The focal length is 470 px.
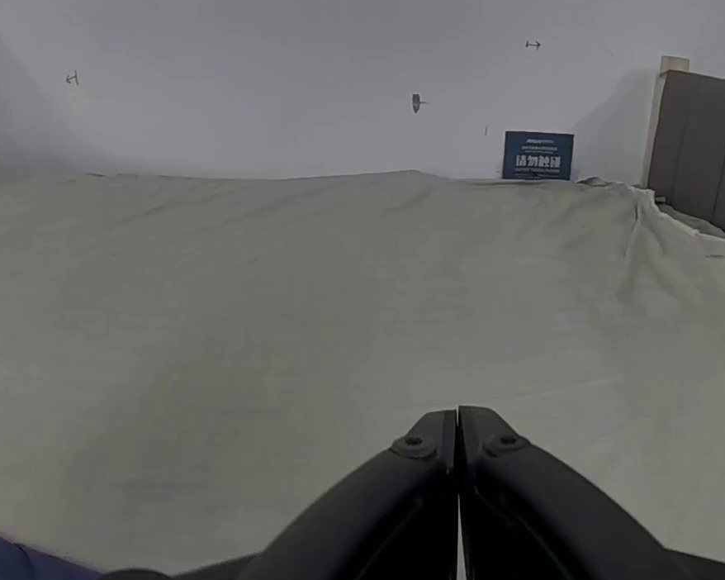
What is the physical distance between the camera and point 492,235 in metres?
0.757

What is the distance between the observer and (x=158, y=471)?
0.384 m

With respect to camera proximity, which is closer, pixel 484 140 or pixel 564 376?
pixel 564 376

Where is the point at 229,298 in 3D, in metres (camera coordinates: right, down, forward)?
(-0.177, 0.015, 0.614)

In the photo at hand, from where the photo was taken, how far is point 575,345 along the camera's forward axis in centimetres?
49.1

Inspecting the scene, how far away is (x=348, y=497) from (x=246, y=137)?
116.3 centimetres

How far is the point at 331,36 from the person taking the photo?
98.3cm

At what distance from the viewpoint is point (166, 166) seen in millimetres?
1191

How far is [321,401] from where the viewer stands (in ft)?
1.501

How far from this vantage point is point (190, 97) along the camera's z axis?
1092mm

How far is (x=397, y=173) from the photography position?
1.118 meters

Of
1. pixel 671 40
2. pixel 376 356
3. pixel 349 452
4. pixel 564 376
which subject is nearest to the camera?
pixel 349 452

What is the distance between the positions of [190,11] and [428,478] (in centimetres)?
122.7

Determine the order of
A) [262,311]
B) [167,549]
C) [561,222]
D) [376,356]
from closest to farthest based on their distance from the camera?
[167,549]
[376,356]
[262,311]
[561,222]

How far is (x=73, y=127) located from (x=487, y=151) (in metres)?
1.173

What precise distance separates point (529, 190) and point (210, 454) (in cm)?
84.3

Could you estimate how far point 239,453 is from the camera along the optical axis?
1.327 ft

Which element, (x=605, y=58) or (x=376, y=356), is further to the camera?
(x=605, y=58)

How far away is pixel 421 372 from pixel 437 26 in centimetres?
82.7

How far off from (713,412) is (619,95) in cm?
89.4

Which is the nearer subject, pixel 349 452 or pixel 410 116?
pixel 349 452

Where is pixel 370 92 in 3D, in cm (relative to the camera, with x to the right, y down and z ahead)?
(0.7, -45.9, 103.9)

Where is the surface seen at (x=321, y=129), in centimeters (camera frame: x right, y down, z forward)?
(-10.8, -38.3, 109.7)
